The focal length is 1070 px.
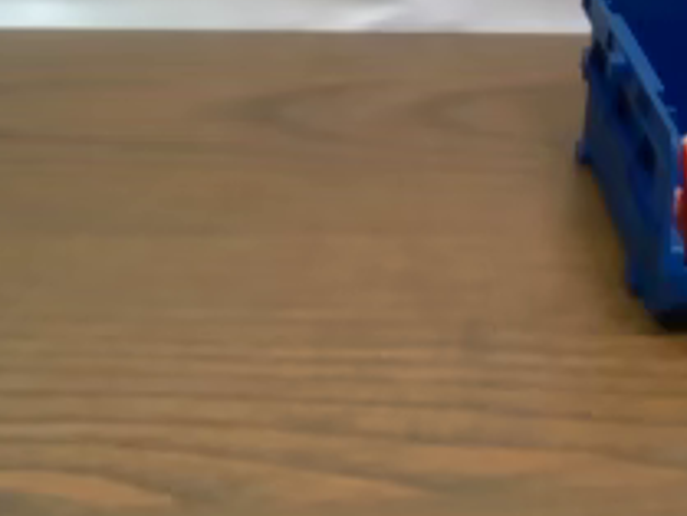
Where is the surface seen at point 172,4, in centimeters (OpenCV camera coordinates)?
(-9.6, -14.5, 61.5)

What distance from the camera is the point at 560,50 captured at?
0.599 meters

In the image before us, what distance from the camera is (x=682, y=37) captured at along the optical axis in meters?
0.477

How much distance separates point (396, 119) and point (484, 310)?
159 mm

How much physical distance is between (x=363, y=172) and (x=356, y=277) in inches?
3.19

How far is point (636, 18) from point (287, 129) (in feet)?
0.574

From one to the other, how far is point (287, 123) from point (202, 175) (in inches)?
2.46

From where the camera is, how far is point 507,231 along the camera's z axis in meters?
0.451

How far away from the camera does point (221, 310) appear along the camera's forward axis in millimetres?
408

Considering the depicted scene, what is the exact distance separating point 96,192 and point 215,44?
16.0 centimetres

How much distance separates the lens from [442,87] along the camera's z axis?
0.562 metres

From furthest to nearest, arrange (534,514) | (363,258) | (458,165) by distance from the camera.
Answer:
(458,165) → (363,258) → (534,514)

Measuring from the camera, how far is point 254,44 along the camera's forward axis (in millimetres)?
605

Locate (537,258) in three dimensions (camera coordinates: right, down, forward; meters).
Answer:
(0.080, 0.000, 0.434)

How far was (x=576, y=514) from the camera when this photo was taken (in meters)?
0.323

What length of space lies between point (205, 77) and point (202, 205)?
5.08 inches

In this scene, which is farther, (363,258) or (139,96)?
(139,96)

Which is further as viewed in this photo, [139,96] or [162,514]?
[139,96]

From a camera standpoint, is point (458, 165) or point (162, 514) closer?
point (162, 514)

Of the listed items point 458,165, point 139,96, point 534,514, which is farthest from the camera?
point 139,96

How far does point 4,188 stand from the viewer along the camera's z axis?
48.1 cm

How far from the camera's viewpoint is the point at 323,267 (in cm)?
42.9

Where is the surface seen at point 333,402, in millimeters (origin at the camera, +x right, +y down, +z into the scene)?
(-2, 48, 366)
